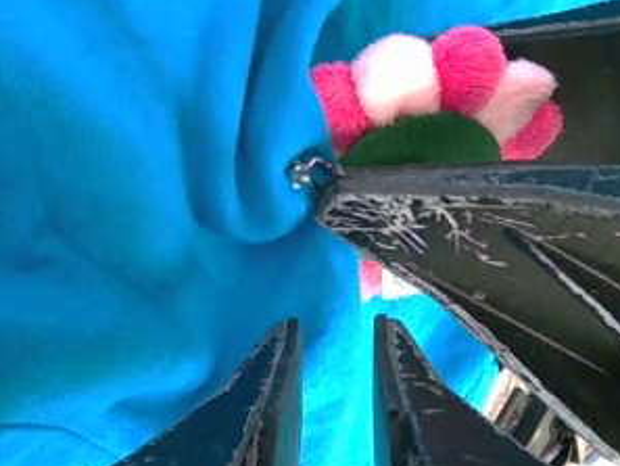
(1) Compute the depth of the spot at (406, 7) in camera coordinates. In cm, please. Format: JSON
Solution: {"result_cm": 19.3}
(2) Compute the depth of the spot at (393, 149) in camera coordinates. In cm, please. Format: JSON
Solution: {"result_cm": 15.4}
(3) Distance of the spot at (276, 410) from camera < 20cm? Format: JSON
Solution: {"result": true}
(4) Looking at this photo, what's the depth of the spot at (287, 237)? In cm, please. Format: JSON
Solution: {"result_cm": 17.4}
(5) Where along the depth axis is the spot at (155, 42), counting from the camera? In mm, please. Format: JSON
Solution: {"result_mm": 137}
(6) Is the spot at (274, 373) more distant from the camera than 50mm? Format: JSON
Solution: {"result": true}
